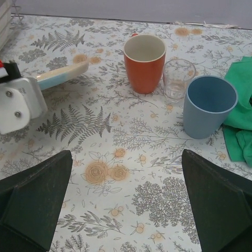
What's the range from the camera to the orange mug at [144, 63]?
37.0 cm
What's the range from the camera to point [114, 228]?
32.2 cm
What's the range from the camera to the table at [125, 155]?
38.7 cm
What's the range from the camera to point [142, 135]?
40.7 cm
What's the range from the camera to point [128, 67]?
40.3 cm
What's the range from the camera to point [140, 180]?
36.0 cm
